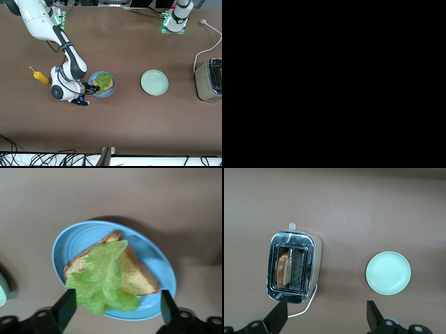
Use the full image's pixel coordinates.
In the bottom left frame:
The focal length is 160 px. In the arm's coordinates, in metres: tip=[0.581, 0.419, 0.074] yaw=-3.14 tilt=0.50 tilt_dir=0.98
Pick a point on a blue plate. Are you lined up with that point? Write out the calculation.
Blue plate: pixel (87, 236)
Where the gripper would land: (133, 263)
Gap right in the image ≈ -0.071 m
Gap up in the image ≈ 0.024 m
Image right, in the arm's axes = (cos(yaw), sin(yaw)) = (cos(-3.14), sin(-3.14)) = (-1.000, -0.002)
Image up, in the arm's axes = (-sin(yaw), cos(yaw)) = (0.002, -1.000)
Move = gap right × image right + gap up × image up = -0.071 × (-1.000, -0.002) + 0.024 × (0.002, -1.000) = (0.071, -0.024) m
Goal = tip + move = (0.581, 0.419) + (0.071, -0.024) = (0.652, 0.395) m
Length of the move = √(0.071² + (-0.024)²) = 0.075 m
Lined up (within 0.02 m)? 0.075 ≥ 0.02, so no
